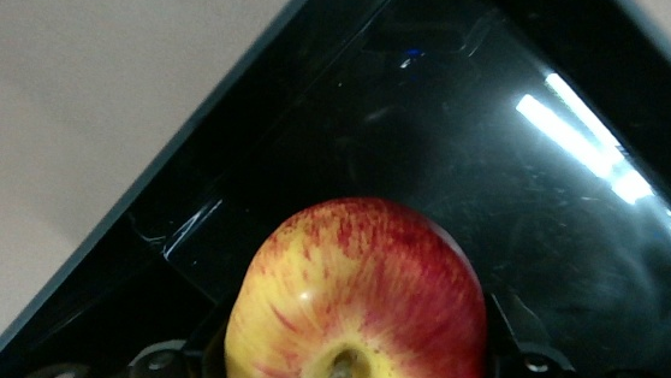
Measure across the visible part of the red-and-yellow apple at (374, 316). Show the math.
Physical size ≈ 6.6 cm
Endpoints: (231, 316), (485, 316)
Apparent size = 485 − 231 = 254 px
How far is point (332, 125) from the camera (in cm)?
23.5
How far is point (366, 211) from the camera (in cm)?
12.9
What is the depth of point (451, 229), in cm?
24.3
